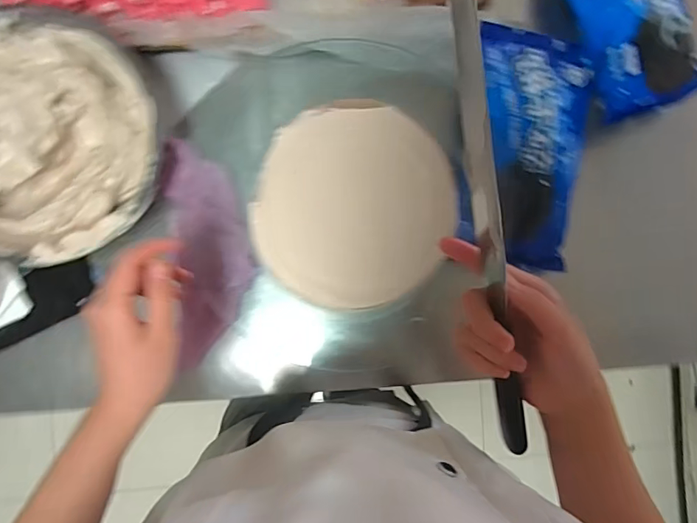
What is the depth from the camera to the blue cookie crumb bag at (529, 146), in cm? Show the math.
Opposite edges: (532, 31), (558, 272)
Real size across the view: about 26.8 cm
Size in pixels = sqrt((558 - 532)^2 + (272 - 31)^2) = 242 px
Focal length: about 470 px
Depth = focal length * real size / size in pixels = 470 * 26.8 / 242 = 52.0 cm
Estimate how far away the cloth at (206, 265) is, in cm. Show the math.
Opposite edges: (172, 138), (197, 365)
Real size across the view: about 25.0 cm
Size in pixels = sqrt((197 - 172)^2 + (365 - 138)^2) = 228 px
Depth = focal length * real size / size in pixels = 470 * 25.0 / 228 = 51.5 cm
